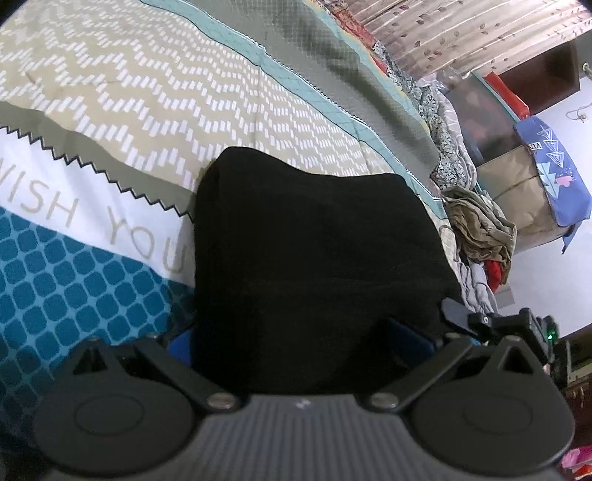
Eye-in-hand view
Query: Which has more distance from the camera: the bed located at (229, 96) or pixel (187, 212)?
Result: the bed located at (229, 96)
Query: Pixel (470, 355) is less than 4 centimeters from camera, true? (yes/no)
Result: no
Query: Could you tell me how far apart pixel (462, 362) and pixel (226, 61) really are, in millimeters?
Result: 354 millimeters
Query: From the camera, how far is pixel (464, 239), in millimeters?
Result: 682 millimeters
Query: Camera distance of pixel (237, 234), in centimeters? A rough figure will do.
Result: 13 centimeters
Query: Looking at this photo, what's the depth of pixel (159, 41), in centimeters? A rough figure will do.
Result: 18 centimeters
